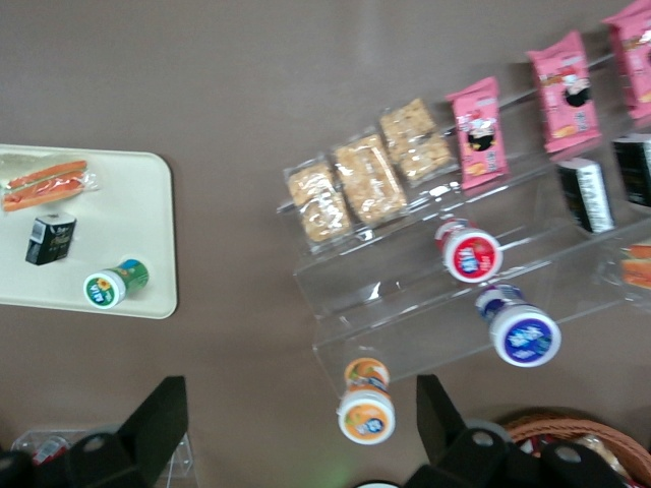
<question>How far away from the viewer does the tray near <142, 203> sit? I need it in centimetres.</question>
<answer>Around 60.4 cm</answer>
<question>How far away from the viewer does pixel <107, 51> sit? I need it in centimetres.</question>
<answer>Around 55.5 cm</answer>
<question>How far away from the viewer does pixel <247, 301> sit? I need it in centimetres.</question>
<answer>Around 62.8 cm</answer>
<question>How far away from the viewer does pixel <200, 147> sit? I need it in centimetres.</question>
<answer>Around 57.5 cm</answer>
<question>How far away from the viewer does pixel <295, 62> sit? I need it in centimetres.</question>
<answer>Around 53.3 cm</answer>
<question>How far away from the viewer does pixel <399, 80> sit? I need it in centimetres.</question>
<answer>Around 52.5 cm</answer>
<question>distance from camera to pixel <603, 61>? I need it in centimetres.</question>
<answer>Around 49.1 cm</answer>
